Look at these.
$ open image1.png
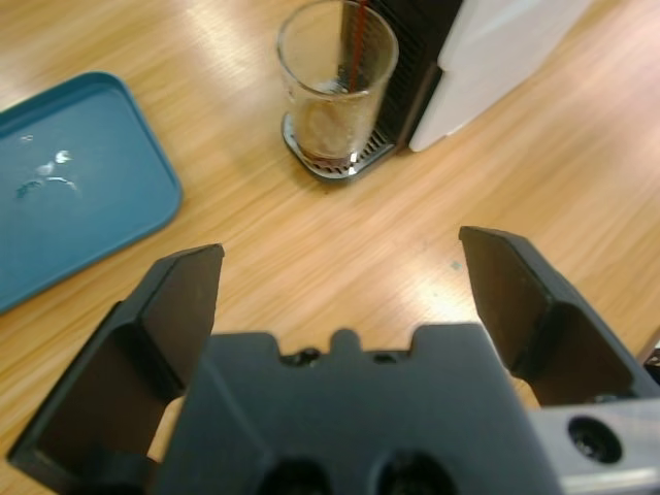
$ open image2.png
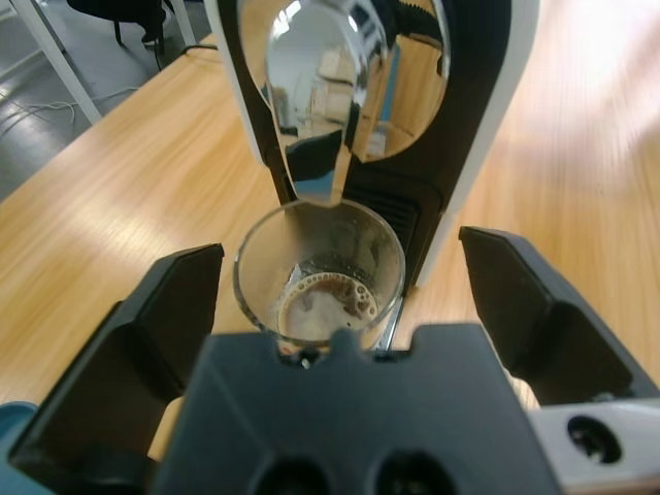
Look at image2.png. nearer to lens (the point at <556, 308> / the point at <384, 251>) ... the point at <556, 308>
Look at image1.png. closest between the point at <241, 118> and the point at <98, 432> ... the point at <98, 432>
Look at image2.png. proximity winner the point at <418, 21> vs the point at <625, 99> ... the point at <418, 21>
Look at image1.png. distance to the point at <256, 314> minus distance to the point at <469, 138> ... -5.2 centimetres
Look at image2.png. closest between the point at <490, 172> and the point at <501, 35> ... the point at <501, 35>
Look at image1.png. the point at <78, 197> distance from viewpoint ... 25.8 centimetres
